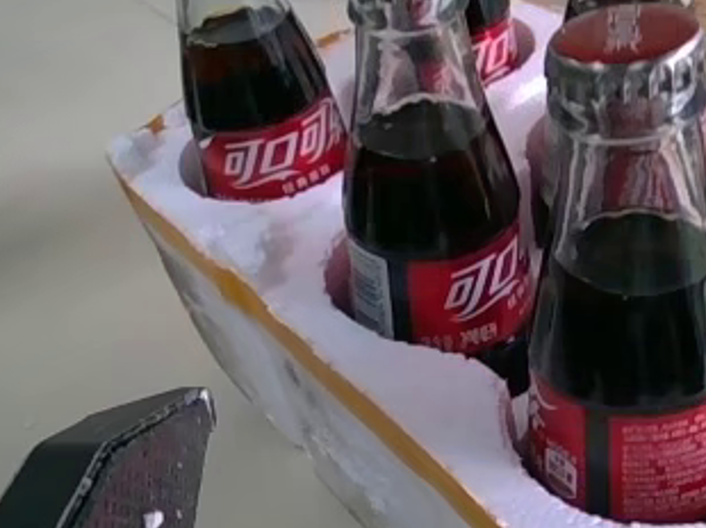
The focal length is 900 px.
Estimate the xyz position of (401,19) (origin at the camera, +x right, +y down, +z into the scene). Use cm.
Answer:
(1.1, -5.2, 19.9)

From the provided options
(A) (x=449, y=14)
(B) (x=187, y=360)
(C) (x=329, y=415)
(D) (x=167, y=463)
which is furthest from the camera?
(B) (x=187, y=360)

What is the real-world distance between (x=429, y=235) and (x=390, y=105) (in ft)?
0.107

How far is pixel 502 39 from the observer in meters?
0.328

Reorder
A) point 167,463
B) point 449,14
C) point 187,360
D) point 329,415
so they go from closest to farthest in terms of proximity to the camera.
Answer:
point 167,463 < point 449,14 < point 329,415 < point 187,360

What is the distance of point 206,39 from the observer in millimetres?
280

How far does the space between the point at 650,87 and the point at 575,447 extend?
76mm

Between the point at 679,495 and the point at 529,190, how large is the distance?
12.4cm

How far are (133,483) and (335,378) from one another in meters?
0.152

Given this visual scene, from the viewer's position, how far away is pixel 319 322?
240 mm

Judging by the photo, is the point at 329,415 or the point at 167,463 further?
the point at 329,415

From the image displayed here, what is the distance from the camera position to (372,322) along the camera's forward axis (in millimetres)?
246

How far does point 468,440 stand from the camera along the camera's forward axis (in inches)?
7.81

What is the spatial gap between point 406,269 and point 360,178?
0.025m

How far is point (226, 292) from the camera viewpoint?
0.277 meters

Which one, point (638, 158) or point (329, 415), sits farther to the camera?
point (329, 415)

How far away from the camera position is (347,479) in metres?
0.272

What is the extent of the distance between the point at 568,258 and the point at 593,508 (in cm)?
5.7

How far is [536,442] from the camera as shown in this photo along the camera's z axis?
19.8 centimetres

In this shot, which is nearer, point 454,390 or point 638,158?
point 638,158

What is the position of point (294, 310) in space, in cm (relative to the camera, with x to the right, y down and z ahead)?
(-1.5, 1.3, 24.5)

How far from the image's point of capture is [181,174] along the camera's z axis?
0.318m

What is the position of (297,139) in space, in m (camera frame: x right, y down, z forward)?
(-0.017, -0.039, 0.292)
